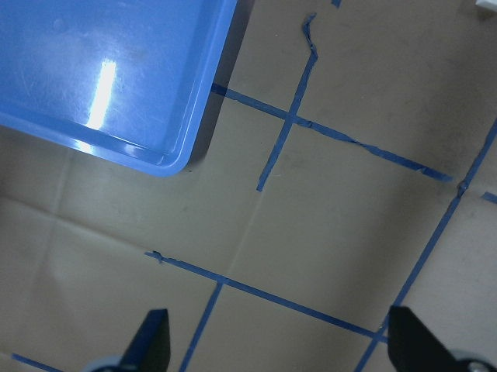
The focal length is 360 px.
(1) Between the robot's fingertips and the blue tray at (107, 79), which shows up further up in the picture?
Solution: The blue tray at (107, 79).
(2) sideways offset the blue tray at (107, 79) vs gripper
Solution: 18.7 centimeters left.
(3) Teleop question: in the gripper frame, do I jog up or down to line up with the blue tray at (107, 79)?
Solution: Up.
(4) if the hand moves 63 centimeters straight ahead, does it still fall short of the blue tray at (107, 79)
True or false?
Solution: False.
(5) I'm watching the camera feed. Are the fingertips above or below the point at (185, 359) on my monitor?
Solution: Above.
